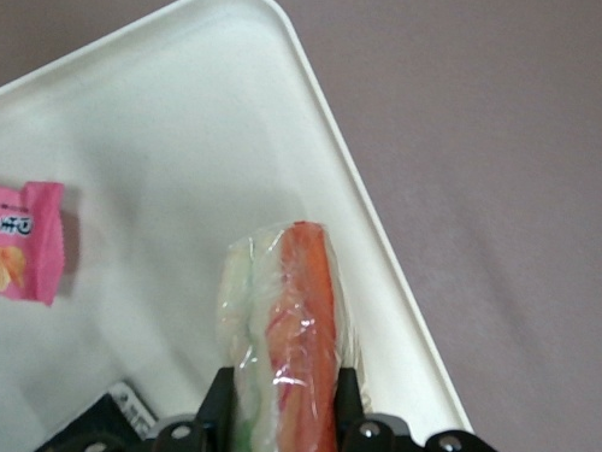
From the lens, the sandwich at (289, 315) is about 6.4 inches away.
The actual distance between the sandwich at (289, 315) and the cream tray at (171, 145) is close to 5.0 inches.
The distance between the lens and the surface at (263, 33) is 9.5 inches.
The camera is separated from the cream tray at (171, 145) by 9.6 inches.
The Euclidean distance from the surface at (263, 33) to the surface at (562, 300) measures 8.1 inches.
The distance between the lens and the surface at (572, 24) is 9.1 inches.
